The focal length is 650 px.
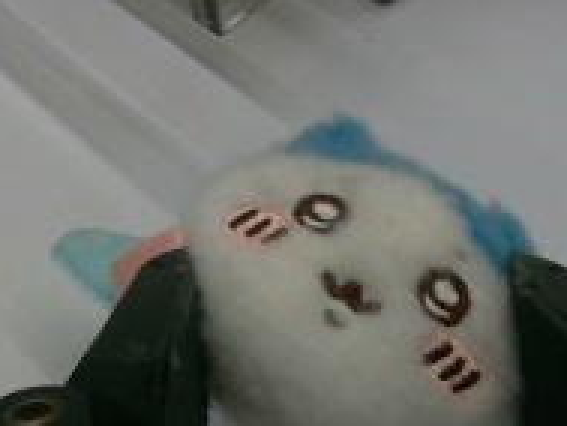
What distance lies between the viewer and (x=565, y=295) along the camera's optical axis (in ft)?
0.257

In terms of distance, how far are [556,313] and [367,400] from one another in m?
0.025

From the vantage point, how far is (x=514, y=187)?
6.63 inches

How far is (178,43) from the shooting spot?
196 mm

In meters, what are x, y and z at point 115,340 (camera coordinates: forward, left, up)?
(0.070, 0.018, -0.014)

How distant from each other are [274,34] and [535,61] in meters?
0.077

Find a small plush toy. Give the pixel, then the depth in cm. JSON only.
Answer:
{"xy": [352, 313], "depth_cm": 7.5}

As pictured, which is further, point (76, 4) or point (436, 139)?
point (76, 4)

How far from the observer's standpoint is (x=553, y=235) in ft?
0.526

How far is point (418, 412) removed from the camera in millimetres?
71

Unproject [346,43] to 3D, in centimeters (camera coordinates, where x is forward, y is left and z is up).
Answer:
(19.7, -1.9, 5.0)

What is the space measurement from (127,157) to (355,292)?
0.112 m

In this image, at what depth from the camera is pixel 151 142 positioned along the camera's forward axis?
0.578 ft

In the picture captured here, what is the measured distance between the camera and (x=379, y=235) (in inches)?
3.10

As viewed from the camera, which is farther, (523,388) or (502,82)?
(502,82)

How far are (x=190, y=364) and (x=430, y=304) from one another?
0.029m

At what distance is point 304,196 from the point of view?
0.083m

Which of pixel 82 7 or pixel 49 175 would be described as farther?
pixel 82 7
